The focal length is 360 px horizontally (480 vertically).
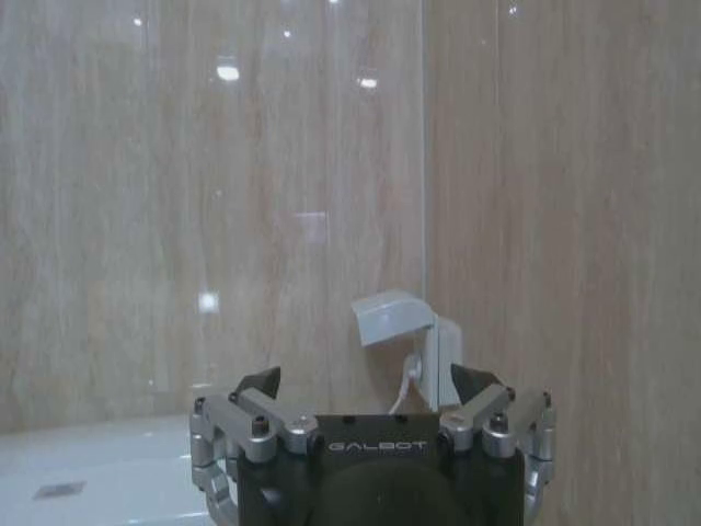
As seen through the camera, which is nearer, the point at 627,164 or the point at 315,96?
the point at 627,164

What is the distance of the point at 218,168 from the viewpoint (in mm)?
637

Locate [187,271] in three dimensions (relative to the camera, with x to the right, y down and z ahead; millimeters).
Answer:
(-300, 4, 627)

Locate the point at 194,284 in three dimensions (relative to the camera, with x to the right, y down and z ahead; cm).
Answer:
(-28.9, 2.2, 62.9)

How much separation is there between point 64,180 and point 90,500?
442mm

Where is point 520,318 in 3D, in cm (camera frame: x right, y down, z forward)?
(20.2, 4.6, 43.1)

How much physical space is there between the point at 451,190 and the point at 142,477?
522mm

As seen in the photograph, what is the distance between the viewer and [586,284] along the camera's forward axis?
0.335 metres

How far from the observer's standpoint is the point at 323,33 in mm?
669

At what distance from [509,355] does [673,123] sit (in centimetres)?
25.8

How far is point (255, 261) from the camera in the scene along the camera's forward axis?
0.645 meters

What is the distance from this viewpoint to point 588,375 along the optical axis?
1.092 feet

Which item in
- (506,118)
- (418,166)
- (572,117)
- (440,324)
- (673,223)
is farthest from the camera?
(418,166)

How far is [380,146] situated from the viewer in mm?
679

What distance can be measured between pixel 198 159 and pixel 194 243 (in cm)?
11.4

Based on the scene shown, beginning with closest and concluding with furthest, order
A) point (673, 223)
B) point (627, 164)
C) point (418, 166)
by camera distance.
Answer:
1. point (673, 223)
2. point (627, 164)
3. point (418, 166)

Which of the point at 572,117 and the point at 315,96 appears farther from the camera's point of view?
the point at 315,96

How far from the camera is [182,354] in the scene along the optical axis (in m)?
0.625

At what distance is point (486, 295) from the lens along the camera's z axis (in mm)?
502

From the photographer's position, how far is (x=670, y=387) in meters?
0.260

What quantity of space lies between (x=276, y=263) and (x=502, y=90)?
42.2 cm

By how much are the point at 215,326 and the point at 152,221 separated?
17.5cm

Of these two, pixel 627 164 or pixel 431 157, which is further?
pixel 431 157
